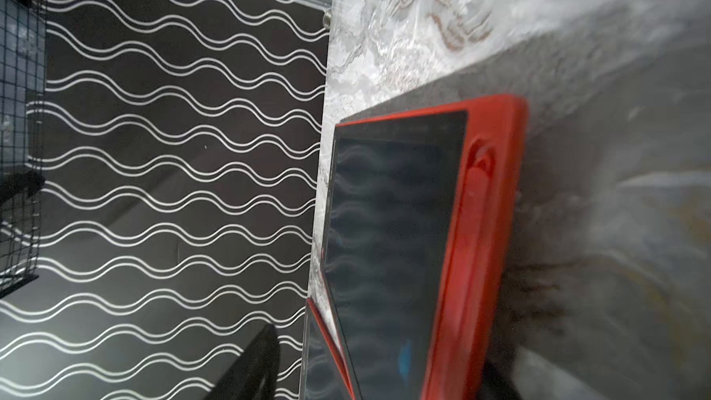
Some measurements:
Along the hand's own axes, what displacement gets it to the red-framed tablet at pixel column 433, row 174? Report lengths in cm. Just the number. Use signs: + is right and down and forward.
[2.5, -4.8, 2.7]

